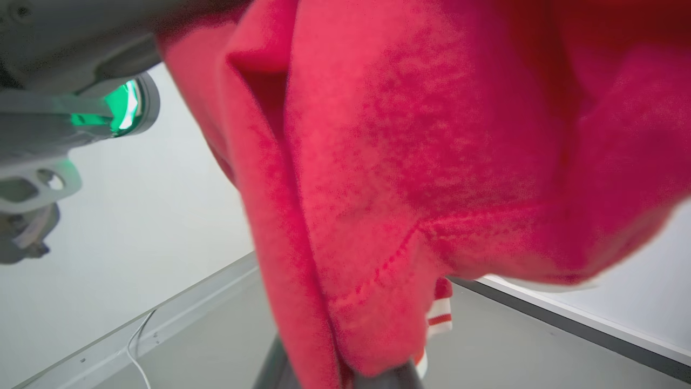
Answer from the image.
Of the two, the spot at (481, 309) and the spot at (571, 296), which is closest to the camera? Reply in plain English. Closer: the spot at (571, 296)
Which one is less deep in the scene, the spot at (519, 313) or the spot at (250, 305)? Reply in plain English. Pretty sure it's the spot at (519, 313).
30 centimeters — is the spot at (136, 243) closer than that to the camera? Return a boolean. false
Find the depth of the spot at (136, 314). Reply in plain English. The camera is 59.6 centimeters from the spot at (136, 314).
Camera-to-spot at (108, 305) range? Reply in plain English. I'd estimate 52.7 centimeters.
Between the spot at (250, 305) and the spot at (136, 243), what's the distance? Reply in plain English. It comes to 34.2 centimeters.
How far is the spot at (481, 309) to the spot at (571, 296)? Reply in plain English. Close to 19.5 centimeters.
